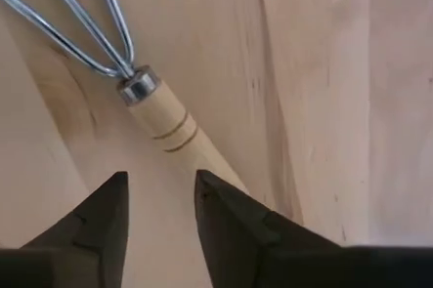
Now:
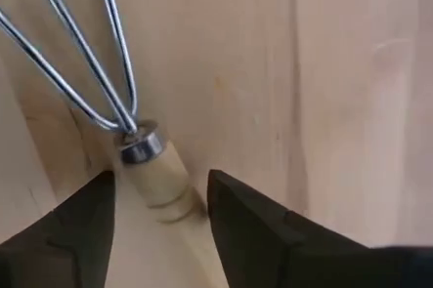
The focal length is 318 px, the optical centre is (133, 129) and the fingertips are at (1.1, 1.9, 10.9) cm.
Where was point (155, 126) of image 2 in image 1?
[148, 68]
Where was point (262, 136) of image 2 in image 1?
[239, 84]
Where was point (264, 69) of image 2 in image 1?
[235, 24]
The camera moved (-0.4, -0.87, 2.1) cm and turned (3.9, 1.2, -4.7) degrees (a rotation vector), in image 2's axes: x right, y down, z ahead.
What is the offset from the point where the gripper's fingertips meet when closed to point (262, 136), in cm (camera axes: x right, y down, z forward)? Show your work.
Match in image 1: (239, 84)
Lens distortion: small
Without the rotation = (239, 84) rotated by (-3.9, -1.2, 4.7) degrees = (233, 115)
Parallax in x = 233 - 262 = -29 px
Pixels from centre = 233 - 133 = 100 px
Depth = (focal length * move right - pixels from centre * move ahead) / parallax = (318 * (-0.4) - 100 * 2.1) / (-29) = (-127.2 - 210) / (-29) = -337.2 / (-29) = 11.6 cm
Right of the camera = (x - centre x) * depth / focal length = (262 - 133) * 11.6 / 318 = 4.7 cm
Down from the camera = (y - centre y) * depth / focal length = (136 - 129) * 11.6 / 318 = 0.3 cm
From the fingertips = (right, down, depth) - fingertips = (4.7, 0.3, 11.6) - (1.1, 1.9, 10.9) = (3.6, -1.6, 0.7) cm
Would closing now pinch that exact spot? maybe
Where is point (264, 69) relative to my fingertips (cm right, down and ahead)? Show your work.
Match in image 1: (235, 24)
Lens distortion: small
Without the rotation = (235, 24) rotated by (-3.9, -1.2, 4.7) degrees = (233, 56)
Parallax in x = 233 - 264 = -31 px
Pixels from centre = 233 - 133 = 100 px
Depth = (focal length * move right - pixels from centre * move ahead) / parallax = (318 * (-0.4) - 100 * 2.1) / (-31) = (-127.2 - 210) / (-31) = -337.2 / (-31) = 10.9 cm
Right of the camera = (x - centre x) * depth / focal length = (264 - 133) * 10.9 / 318 = 4.5 cm
Down from the camera = (y - centre y) * depth / focal length = (69 - 129) * 10.9 / 318 = -2.1 cm
From the fingertips = (right, down, depth) - fingertips = (4.5, -2.1, 10.9) - (1.1, 1.9, 10.9) = (3.4, -4.0, 0.0) cm
Would closing now pinch that exact spot? no
